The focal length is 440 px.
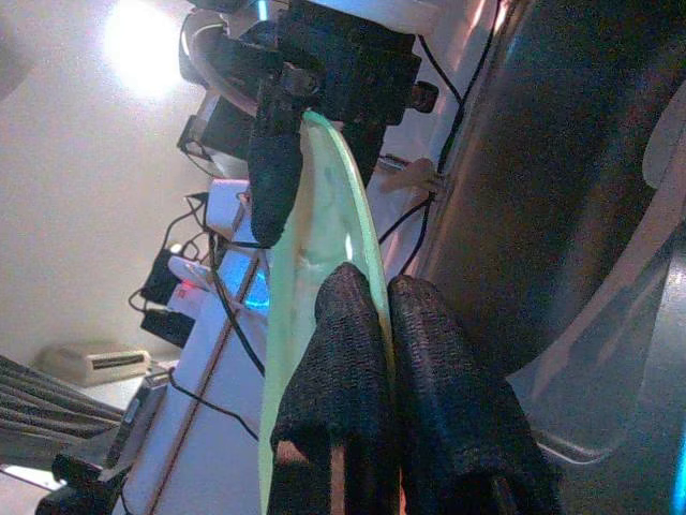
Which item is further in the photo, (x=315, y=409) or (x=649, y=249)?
(x=649, y=249)

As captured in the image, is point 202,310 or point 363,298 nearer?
point 363,298

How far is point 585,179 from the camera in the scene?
0.501m

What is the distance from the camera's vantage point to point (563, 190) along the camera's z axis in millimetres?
502

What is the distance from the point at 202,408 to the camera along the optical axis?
0.540 metres

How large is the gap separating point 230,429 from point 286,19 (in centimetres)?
49.0

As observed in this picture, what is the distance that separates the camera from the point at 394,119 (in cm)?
20.7

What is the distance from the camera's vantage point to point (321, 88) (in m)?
0.186

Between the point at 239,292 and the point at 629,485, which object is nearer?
the point at 629,485

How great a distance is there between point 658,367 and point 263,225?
0.523ft

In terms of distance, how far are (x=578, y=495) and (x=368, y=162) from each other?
0.166 m

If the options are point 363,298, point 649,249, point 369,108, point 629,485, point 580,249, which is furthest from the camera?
point 580,249

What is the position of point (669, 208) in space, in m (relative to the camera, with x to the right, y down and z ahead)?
(0.099, -0.015, 0.130)

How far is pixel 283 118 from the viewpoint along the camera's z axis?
0.600 feet

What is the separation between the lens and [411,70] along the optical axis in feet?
0.634

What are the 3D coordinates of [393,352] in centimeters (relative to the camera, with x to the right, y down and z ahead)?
(0.9, 1.7, 7.7)

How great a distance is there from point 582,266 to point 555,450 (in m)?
0.384

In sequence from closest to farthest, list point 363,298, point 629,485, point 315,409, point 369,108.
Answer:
point 315,409 < point 363,298 < point 629,485 < point 369,108

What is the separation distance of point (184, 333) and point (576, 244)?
0.499 meters

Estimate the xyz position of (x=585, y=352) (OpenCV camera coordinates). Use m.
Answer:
(0.082, 0.032, 0.146)

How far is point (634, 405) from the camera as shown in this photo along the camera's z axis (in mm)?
116

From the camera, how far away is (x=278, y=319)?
0.701 ft

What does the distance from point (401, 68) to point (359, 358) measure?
159 millimetres
